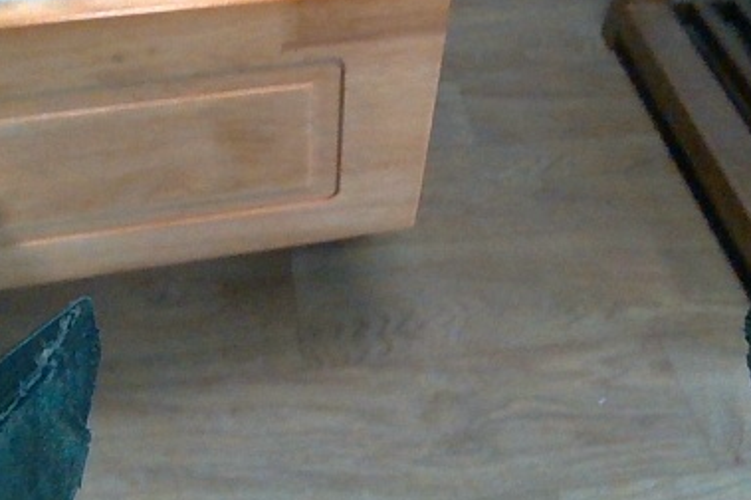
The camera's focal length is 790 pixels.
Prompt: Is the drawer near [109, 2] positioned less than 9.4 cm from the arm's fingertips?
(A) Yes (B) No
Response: (B) No

